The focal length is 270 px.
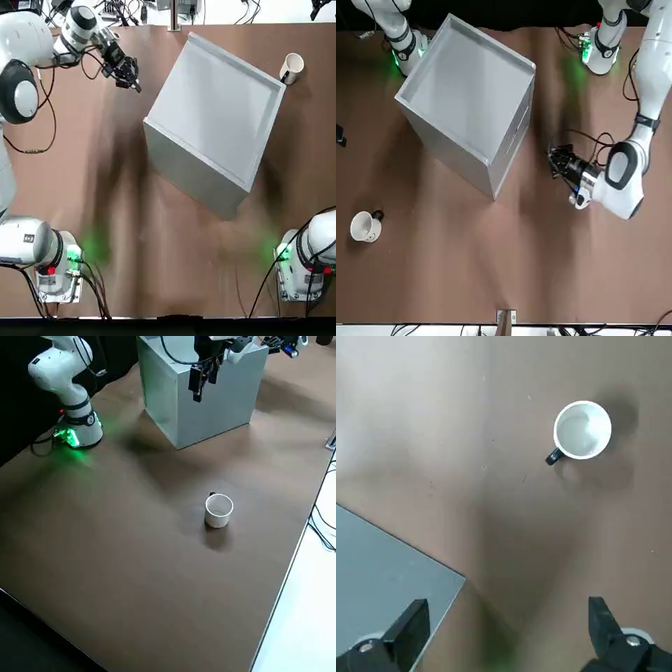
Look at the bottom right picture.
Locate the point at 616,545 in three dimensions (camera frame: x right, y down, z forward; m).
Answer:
(0.234, 0.085, 0.547)

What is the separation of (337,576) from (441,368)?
1.343 feet

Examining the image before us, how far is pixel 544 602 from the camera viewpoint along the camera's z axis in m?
0.585

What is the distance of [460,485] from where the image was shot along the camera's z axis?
0.568 meters

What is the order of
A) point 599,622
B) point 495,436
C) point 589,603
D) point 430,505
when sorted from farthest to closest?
point 430,505 → point 495,436 → point 589,603 → point 599,622

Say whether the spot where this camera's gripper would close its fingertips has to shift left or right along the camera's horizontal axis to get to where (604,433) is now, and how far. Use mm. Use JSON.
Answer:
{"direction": "right", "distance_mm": 171}

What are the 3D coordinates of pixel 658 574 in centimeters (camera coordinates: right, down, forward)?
(32.6, 14.9, 54.5)

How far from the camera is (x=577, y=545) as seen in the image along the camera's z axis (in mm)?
557

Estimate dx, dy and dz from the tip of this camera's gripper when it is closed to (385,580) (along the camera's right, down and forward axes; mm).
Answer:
(-198, 70, 302)

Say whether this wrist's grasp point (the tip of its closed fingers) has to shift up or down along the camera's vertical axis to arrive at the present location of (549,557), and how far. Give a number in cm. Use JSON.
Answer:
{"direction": "down", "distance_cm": 5.8}

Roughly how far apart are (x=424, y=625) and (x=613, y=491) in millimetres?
480

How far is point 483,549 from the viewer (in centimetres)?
58.3

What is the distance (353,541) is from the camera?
513 mm

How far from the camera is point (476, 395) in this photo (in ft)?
1.760

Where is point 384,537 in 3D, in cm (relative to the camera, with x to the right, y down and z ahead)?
(-24.6, 6.9, 58.1)

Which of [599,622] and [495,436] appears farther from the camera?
[495,436]

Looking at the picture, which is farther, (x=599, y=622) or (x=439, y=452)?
(x=439, y=452)

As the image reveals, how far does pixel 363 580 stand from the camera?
433mm

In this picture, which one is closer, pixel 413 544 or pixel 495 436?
pixel 495 436

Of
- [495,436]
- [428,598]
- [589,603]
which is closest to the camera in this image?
[589,603]

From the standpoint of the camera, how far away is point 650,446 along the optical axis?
509mm

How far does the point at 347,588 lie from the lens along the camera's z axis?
40.4 centimetres

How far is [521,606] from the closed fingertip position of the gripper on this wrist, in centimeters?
47.0

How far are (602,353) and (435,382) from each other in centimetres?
32.5

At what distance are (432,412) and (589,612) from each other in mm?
517

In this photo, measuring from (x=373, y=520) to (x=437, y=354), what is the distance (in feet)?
1.194

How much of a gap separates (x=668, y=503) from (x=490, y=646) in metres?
0.498
